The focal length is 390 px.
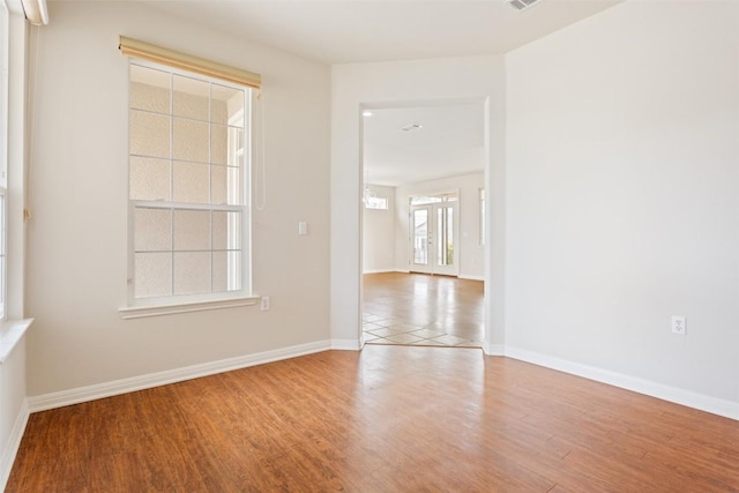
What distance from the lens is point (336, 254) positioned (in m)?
3.73

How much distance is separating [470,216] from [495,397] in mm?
7545

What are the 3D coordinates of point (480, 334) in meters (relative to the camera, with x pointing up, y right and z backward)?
(-0.97, 1.23, -4.25)

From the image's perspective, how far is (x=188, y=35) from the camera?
292 centimetres

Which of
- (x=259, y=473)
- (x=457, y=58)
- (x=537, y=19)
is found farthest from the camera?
(x=457, y=58)

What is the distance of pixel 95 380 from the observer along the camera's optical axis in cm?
255

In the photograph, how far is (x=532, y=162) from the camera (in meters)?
3.34

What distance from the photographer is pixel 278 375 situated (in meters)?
3.01

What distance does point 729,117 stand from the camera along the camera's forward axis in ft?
7.61

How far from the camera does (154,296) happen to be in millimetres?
2877

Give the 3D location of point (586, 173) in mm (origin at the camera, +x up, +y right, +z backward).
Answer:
(564, 1680, -2988)

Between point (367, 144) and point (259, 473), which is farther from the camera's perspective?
point (367, 144)

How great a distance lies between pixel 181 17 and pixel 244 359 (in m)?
2.69

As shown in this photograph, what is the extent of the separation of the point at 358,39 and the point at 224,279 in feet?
7.54

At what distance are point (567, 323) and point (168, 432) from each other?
2920 mm

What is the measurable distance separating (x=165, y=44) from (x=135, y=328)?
206 centimetres

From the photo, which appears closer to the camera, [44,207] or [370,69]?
[44,207]

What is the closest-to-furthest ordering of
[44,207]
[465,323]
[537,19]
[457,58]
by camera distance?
1. [44,207]
2. [537,19]
3. [457,58]
4. [465,323]

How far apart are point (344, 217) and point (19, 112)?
7.77 feet

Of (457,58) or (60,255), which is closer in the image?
(60,255)

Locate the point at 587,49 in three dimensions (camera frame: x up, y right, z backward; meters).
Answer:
(1.51, 1.67, -2.95)

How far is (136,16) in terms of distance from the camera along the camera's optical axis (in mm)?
2689

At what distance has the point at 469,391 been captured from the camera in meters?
2.69
